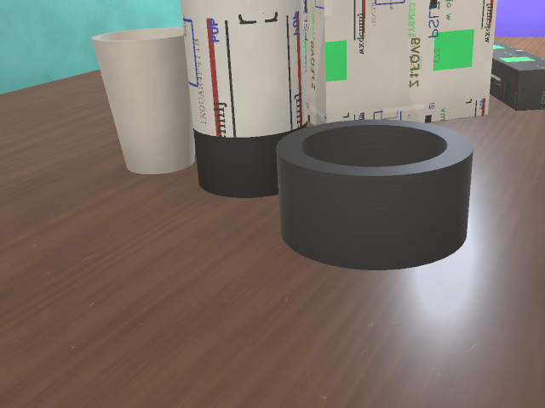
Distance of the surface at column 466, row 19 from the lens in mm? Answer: Approximately 511mm.
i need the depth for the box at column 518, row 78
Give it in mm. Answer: Maybe 549mm.
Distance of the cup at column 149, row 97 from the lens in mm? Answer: Roughly 416mm from the viewpoint.
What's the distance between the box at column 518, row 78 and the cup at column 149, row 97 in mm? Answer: About 333mm apart.
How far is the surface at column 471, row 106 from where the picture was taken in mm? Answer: The camera is 541mm from the surface at column 471, row 106.
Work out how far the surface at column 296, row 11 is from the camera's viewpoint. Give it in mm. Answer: Depth: 366mm.
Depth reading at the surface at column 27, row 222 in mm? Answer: It's 372mm away.
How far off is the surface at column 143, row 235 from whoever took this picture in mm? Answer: Somewhere near 346mm.
